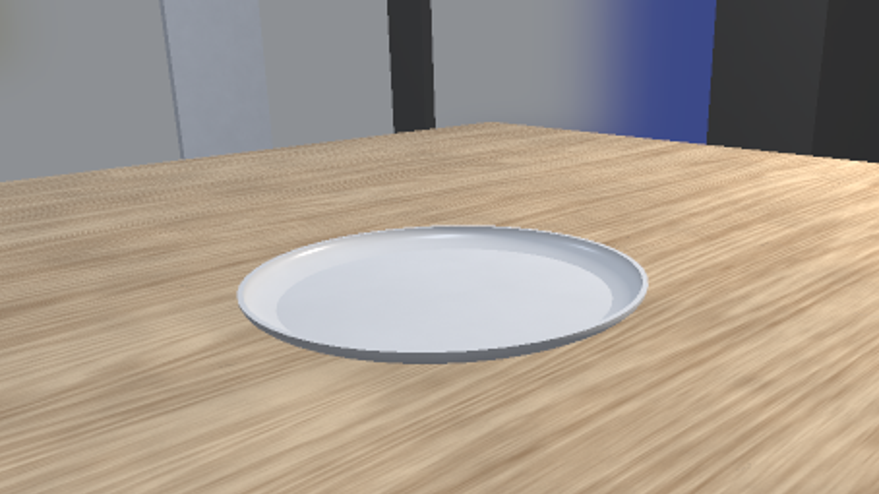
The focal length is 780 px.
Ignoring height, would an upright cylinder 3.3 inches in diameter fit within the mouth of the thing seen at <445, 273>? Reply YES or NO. YES.
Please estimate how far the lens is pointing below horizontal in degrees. 15
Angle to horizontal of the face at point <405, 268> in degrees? 0
